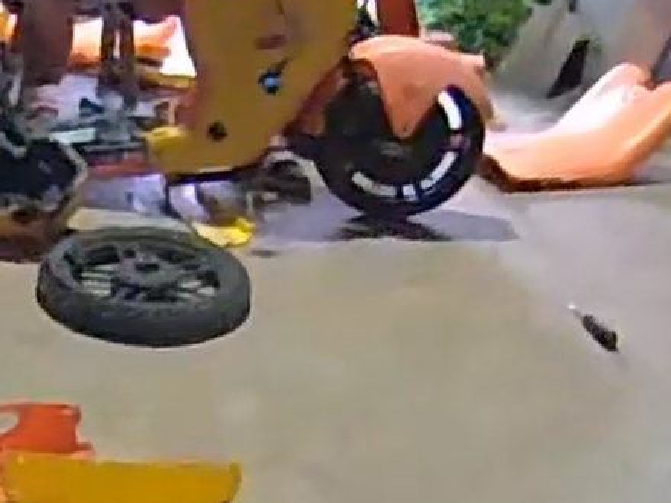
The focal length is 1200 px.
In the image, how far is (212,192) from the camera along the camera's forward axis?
8.481 ft

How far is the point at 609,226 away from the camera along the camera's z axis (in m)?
2.51

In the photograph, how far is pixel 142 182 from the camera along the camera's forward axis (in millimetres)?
2520

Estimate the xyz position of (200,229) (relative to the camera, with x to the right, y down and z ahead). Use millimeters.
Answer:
(-271, -44, 2403)

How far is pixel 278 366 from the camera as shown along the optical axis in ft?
7.55

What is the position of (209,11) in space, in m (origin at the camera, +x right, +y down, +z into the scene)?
(-0.255, -0.486, 2.434)

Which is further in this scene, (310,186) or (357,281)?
(310,186)

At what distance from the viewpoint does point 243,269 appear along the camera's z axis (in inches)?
88.48

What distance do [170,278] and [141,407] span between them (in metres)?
0.26

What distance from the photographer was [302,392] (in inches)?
90.22

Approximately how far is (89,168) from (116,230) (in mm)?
213

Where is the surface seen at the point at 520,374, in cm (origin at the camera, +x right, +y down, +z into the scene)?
(35.2, 23.4, 230.9)

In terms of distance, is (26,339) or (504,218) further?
(504,218)

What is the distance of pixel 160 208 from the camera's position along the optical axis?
2.54 metres

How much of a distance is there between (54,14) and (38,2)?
0.146ft

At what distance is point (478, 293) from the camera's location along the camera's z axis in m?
2.42

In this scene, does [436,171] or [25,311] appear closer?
[25,311]

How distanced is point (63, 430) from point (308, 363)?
0.79 meters

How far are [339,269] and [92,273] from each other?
1.719ft

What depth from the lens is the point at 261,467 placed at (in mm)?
2163

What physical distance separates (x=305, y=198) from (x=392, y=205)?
0.634 feet
